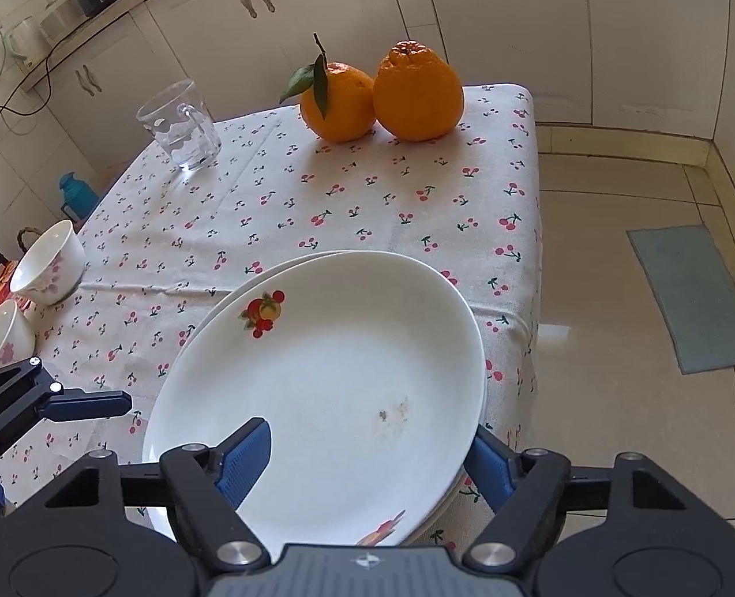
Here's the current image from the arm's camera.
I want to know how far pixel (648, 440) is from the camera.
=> 24.5 inches
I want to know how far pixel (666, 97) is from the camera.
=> 33.0 inches
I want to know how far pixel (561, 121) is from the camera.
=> 41.0 inches
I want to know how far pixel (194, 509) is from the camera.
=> 2.5 inches
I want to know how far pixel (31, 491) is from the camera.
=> 10.4 inches
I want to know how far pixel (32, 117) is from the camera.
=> 53.0 inches
